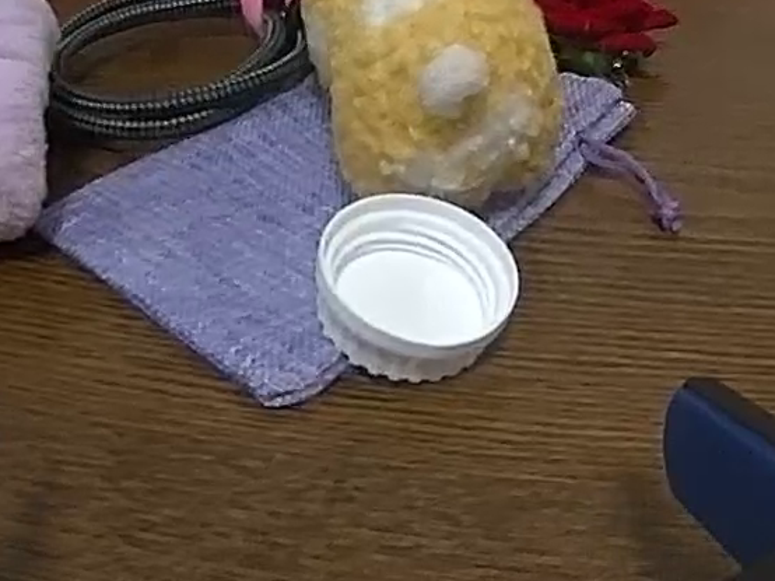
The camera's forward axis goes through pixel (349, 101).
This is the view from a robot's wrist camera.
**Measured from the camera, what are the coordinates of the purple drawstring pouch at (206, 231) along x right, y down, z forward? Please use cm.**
(-3.0, 2.2, 24.8)

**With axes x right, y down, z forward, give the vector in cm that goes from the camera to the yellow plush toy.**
(2.1, -1.9, 21.7)

